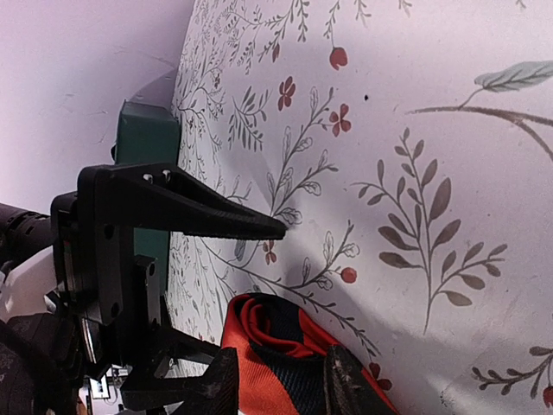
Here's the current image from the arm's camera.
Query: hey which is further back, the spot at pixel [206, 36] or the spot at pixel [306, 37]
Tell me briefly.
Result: The spot at pixel [206, 36].
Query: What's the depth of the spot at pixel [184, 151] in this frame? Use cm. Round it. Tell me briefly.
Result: Close to 34 centimeters.
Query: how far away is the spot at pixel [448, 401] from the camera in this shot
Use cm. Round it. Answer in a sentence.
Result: The depth is 6 centimeters.
